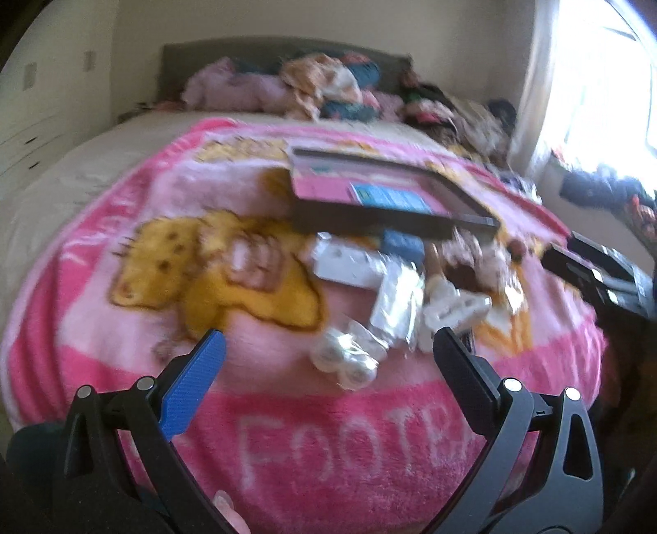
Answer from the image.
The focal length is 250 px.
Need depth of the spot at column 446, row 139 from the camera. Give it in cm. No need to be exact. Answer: 146 cm
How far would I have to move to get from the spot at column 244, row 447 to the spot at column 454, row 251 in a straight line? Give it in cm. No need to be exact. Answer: 25 cm
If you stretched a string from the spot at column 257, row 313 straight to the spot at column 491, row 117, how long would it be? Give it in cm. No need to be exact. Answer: 223 cm
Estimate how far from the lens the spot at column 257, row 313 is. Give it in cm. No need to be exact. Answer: 18 cm
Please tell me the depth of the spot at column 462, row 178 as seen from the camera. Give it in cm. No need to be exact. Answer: 61 cm
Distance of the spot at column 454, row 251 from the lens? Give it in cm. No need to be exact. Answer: 24 cm
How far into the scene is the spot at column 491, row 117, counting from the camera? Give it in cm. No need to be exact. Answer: 147 cm
